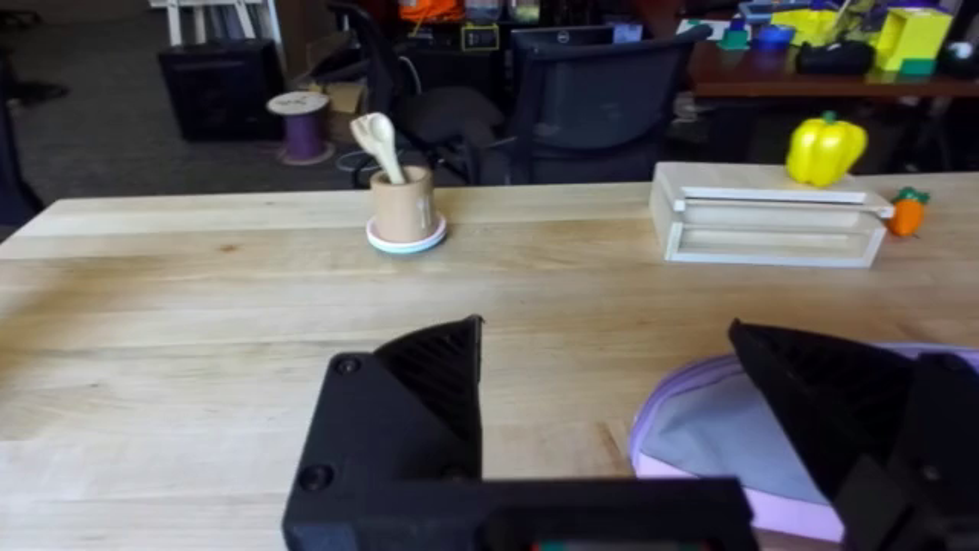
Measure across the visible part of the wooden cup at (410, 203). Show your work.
True span ≈ 6.2 cm
Edge pixels: (375, 206), (433, 202)
Apparent span = sqrt((433 - 375)^2 + (206 - 202)^2) = 58 px
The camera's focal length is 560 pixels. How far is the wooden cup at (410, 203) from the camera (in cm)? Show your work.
Distance = focal length * true span / apparent span = 560 * 6.2 / 58 = 59.9 cm
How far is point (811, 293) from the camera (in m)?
0.522
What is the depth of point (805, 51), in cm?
148.1
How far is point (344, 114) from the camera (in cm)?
314.6
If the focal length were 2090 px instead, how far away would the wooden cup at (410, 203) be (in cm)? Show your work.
Distance = focal length * true span / apparent span = 2090 * 6.2 / 58 = 223.4 cm
